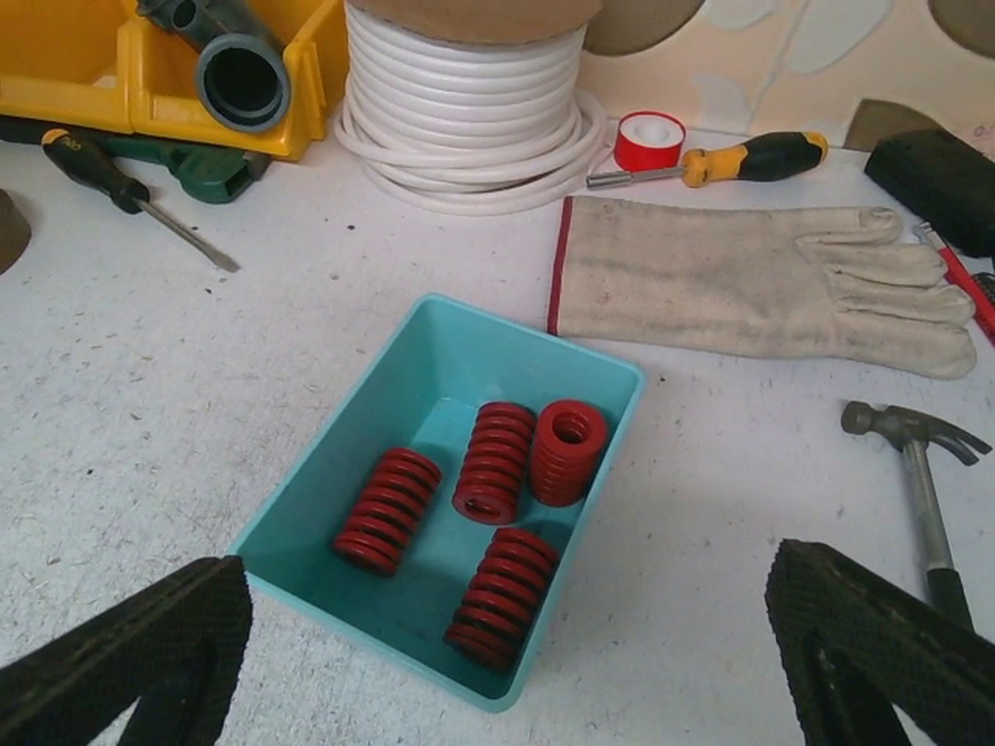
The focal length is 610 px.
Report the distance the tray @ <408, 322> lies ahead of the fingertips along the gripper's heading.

About 0.178 metres.

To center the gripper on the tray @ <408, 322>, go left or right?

Left.

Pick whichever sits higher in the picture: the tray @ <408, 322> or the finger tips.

The tray @ <408, 322>.

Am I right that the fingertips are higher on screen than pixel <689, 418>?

No.

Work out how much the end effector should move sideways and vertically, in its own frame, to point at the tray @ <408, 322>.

0.042 metres to the left, 0.030 metres down.

